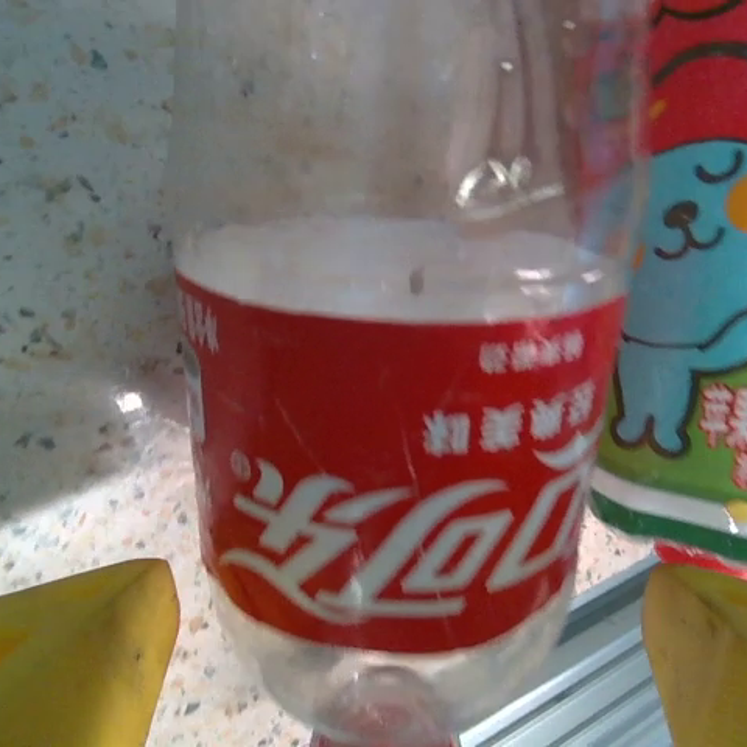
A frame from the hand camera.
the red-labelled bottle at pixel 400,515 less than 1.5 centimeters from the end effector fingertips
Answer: no
